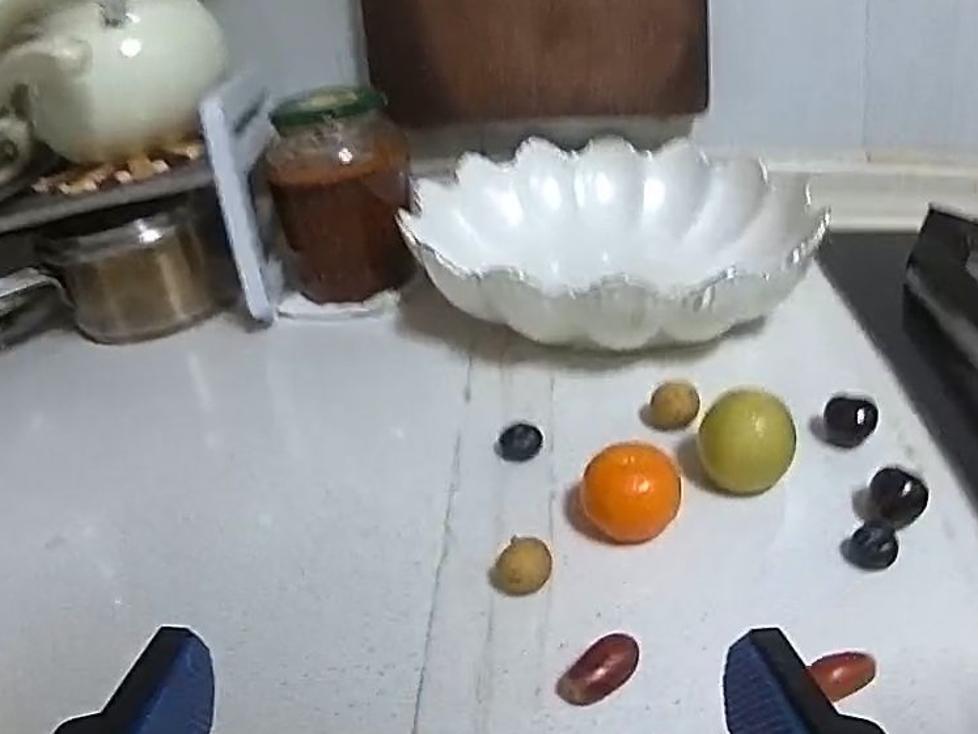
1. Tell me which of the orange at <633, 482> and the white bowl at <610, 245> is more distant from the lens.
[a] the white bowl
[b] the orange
a
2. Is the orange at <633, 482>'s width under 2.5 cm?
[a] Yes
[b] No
b
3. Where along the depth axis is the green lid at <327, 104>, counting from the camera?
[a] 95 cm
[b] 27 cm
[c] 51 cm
c
